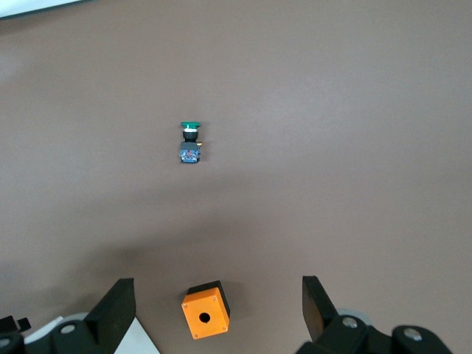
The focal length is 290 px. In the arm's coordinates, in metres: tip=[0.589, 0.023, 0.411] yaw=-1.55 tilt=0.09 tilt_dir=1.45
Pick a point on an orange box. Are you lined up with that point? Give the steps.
Orange box: pixel (205, 307)
Going straight down, the gripper lands at: (249, 186)
Error right in the picture ≈ -0.087 m
Error up in the picture ≈ -0.230 m
Picture right, in the arm's axes = (cos(yaw), sin(yaw)) = (cos(-1.55), sin(-1.55)) = (0.021, -1.000)
Picture up, in the arm's axes = (-sin(yaw), cos(yaw)) = (1.000, 0.021)
Move = error right × picture right + error up × picture up = -0.087 × (0.021, -1.000) + (-0.230) × (1.000, 0.021) = (-0.232, 0.082) m
Target = tip + move = (0.589, 0.023) + (-0.232, 0.082) = (0.357, 0.105) m
Distance to move = √((-0.232)² + 0.082²) = 0.246 m
Lined up (within 0.02 m)? 0.246 ≥ 0.02, so no
